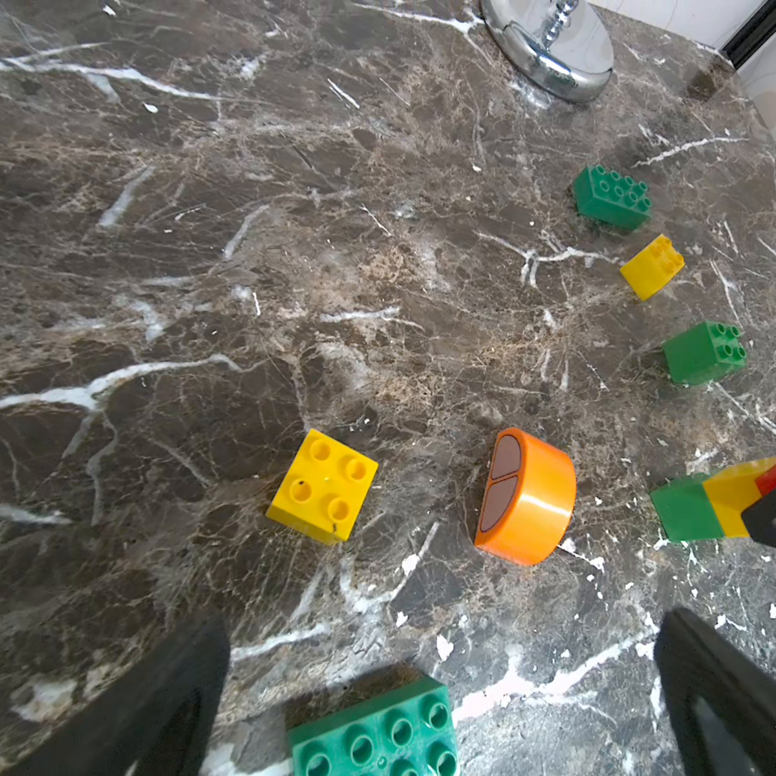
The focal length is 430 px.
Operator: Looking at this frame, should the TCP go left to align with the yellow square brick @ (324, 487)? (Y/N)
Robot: Y
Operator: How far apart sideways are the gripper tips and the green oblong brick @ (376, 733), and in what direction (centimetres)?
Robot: left: 2.4 centimetres
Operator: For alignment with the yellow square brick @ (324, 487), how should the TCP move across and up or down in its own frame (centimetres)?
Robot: left: 4.5 centimetres and down: 2.1 centimetres
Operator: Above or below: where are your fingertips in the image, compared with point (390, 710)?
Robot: above
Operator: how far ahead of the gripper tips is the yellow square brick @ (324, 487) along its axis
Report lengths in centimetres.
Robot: approx. 7.3 centimetres
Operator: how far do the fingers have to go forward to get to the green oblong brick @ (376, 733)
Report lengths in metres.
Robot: approx. 0.031 metres
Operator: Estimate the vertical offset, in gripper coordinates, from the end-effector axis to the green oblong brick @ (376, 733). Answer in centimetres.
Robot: down: 9.9 centimetres
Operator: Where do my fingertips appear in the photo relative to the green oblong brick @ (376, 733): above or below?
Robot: above
